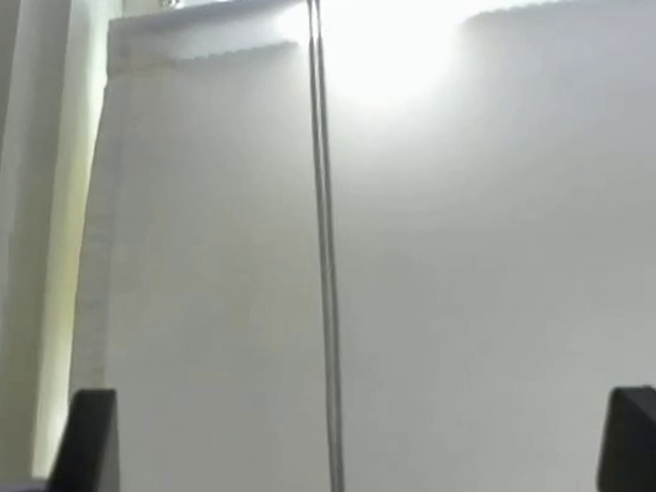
Q1. Of the spot at pixel (x=184, y=67) and the spot at pixel (x=425, y=328), which sits deeper in the scene?
A1. The spot at pixel (x=184, y=67)

Q2. For this image, is the spot at pixel (x=609, y=475) less than 2.7 in away from the camera? Yes or no?
A2. No

Q3. Could you estimate how far the spot at pixel (x=293, y=294) is from the camera? Answer in inches.
A3. 9.2 in

Q4. Does the spot at pixel (x=339, y=435) or the spot at pixel (x=94, y=25) sit farther from the camera?
A4. The spot at pixel (x=94, y=25)

Q5. how far away is the spot at pixel (x=415, y=455) from the camera in this shot
Answer in inches.
A5. 8.3 in

Q6. Checking: how far is the spot at pixel (x=415, y=455) from the spot at pixel (x=425, y=328)? Answer in inches.
A6. 1.3 in

Q7. how far is the spot at pixel (x=94, y=25) from the spot at pixel (x=184, y=67) in real life
Answer in inches.
A7. 1.4 in

